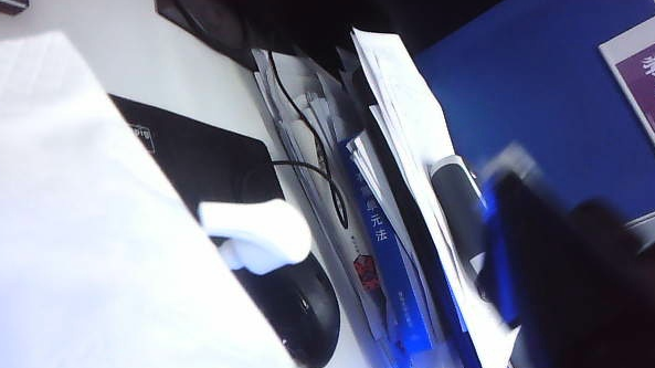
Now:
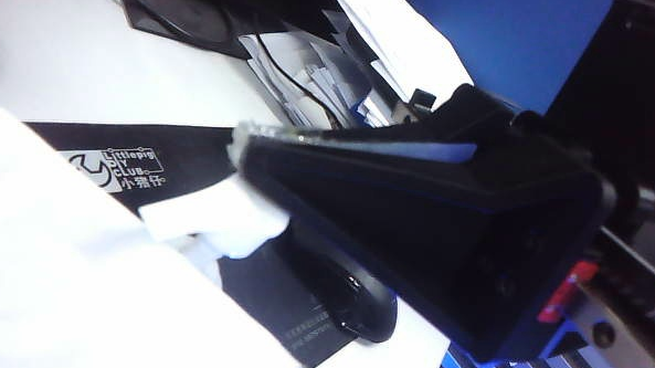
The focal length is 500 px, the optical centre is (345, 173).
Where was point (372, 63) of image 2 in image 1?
[370, 107]
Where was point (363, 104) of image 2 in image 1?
[353, 142]
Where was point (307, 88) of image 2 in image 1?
[303, 113]
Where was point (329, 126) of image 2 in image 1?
[315, 153]
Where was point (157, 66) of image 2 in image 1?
[171, 55]
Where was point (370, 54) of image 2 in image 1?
[370, 98]
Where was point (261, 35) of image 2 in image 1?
[273, 53]
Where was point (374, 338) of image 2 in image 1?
[312, 365]
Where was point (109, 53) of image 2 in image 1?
[131, 31]
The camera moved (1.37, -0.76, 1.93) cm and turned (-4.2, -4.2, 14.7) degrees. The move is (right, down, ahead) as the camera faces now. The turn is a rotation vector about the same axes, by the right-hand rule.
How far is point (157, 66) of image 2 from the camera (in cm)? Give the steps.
Same point in image 1: (171, 55)
Lens distortion: small
Corrected for the turn = (171, 55) rotated by (4.2, 4.2, -14.7) degrees = (180, 63)
Shift in x = 180 − 157 = 23 px
Pixels from centre = 180 − 345 = -165 px
Depth = (focal length × move right − pixels from centre × move ahead) ÷ shift = (500 × 1.37 − (-165) × 1.93) ÷ 23 = (685 − (-318.45)) ÷ 23 = 1003.45 ÷ 23 = 43.6 cm
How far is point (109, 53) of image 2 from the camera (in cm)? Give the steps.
Same point in image 1: (131, 31)
Lens distortion: small
Corrected for the turn = (131, 31) rotated by (4.2, 4.2, -14.7) degrees = (136, 50)
Shift in x = 136 − 109 = 27 px
Pixels from centre = 136 − 345 = -209 px
Depth = (focal length × move right − pixels from centre × move ahead) ÷ shift = (500 × 1.37 − (-209) × 1.93) ÷ 27 = (685 − (-403.37)) ÷ 27 = 1088.37 ÷ 27 = 40.3 cm
